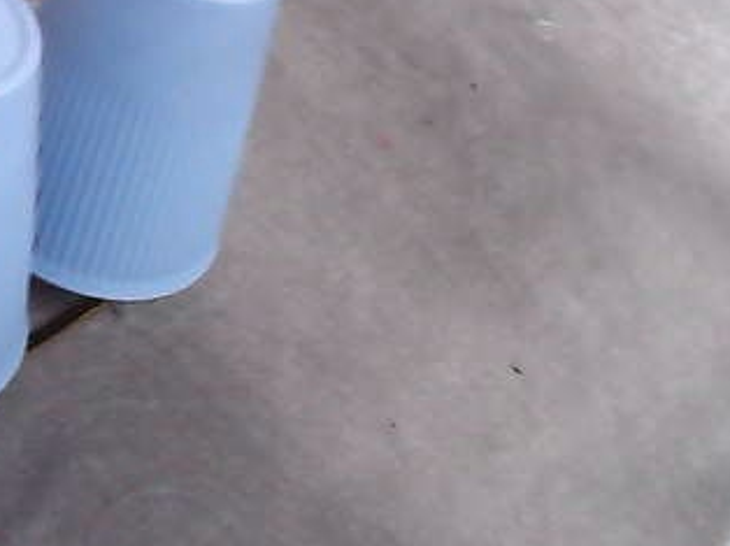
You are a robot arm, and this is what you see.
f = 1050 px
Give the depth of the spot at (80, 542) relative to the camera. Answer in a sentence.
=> The spot at (80, 542) lies at roughly 34.1 centimetres from the camera.
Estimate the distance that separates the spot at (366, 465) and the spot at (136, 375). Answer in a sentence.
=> The straight-line distance between the spot at (366, 465) and the spot at (136, 375) is 9.5 centimetres.
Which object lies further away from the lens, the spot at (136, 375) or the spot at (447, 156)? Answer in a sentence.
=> When the spot at (136, 375) and the spot at (447, 156) are compared by camera distance, the farther is the spot at (447, 156).
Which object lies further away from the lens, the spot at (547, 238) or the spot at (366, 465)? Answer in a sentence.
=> Of the spot at (547, 238) and the spot at (366, 465), the more remote from the camera is the spot at (547, 238).
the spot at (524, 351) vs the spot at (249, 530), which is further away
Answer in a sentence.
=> Between the spot at (524, 351) and the spot at (249, 530), the greater distance from the camera belongs to the spot at (524, 351).
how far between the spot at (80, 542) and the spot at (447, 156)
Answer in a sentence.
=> The straight-line distance between the spot at (80, 542) and the spot at (447, 156) is 29.3 centimetres.
